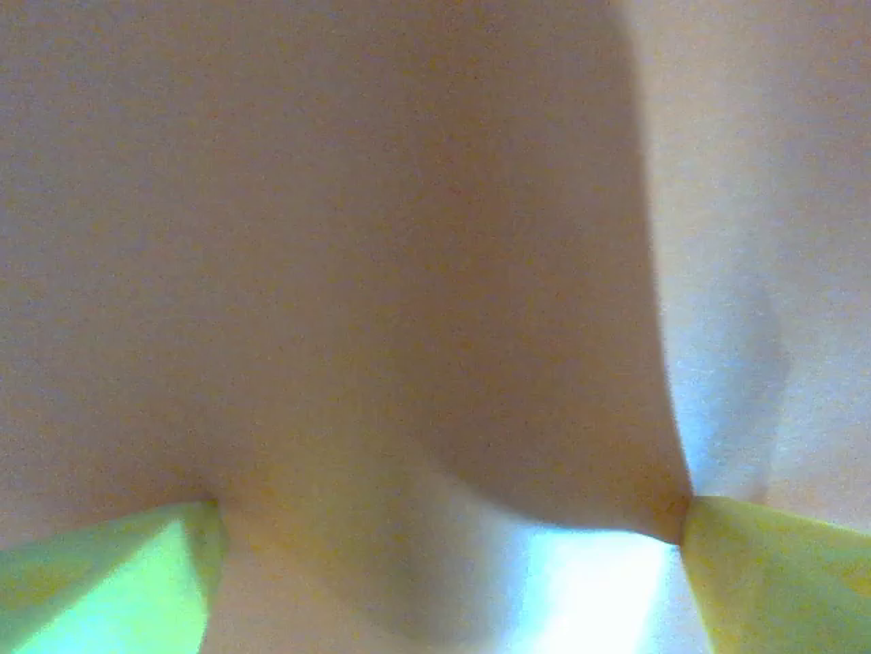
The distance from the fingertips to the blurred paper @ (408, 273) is 2 in.
